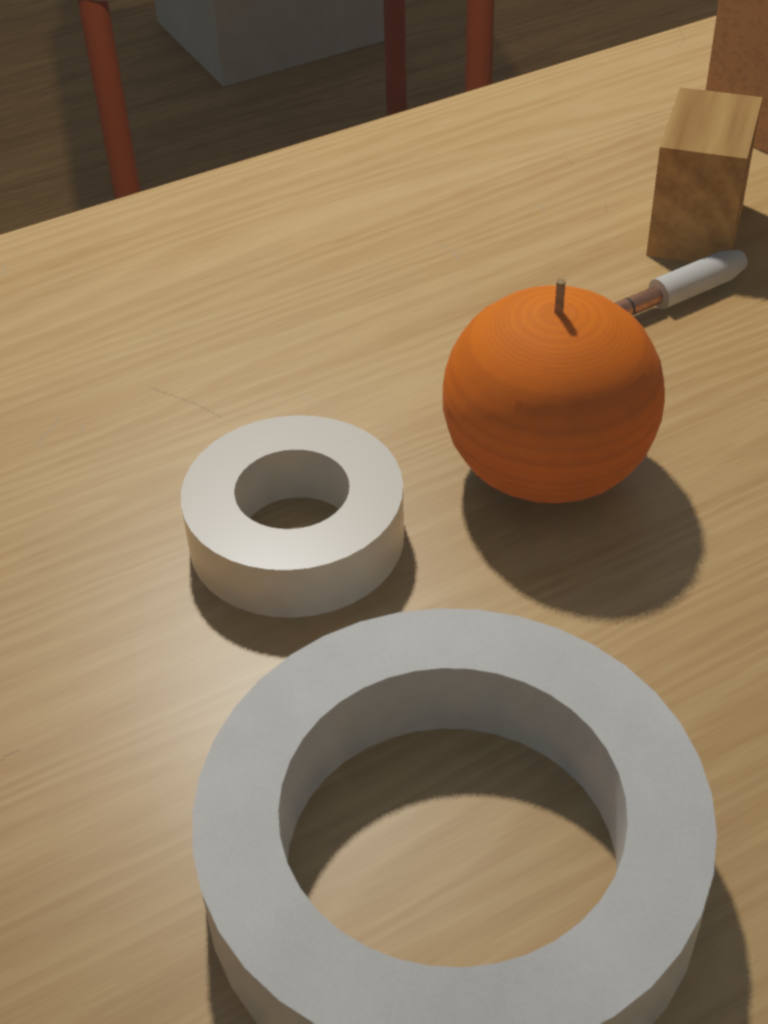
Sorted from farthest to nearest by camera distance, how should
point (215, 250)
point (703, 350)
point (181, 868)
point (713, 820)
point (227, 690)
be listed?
point (215, 250) → point (703, 350) → point (227, 690) → point (181, 868) → point (713, 820)

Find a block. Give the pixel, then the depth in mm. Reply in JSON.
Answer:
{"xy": [702, 174], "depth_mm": 461}

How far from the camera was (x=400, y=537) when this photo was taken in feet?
1.262

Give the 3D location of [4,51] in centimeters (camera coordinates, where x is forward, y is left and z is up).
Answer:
(215.6, 59.2, 71.8)

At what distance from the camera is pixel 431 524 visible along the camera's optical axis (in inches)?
15.63

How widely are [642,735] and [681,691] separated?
42 mm

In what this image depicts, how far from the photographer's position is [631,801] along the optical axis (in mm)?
301

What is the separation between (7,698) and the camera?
1.169 ft

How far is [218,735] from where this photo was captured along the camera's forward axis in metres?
0.317

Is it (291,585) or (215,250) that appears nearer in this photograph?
(291,585)

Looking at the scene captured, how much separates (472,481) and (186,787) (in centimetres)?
12.9

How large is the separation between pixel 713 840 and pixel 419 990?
0.071 m

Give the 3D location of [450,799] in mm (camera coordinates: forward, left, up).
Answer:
(331, -16, -69)

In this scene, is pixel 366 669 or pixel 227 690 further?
pixel 227 690

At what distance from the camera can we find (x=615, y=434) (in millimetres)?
367

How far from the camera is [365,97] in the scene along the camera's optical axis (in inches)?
79.55

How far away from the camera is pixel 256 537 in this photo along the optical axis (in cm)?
36.8

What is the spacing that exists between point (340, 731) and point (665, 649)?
91 mm
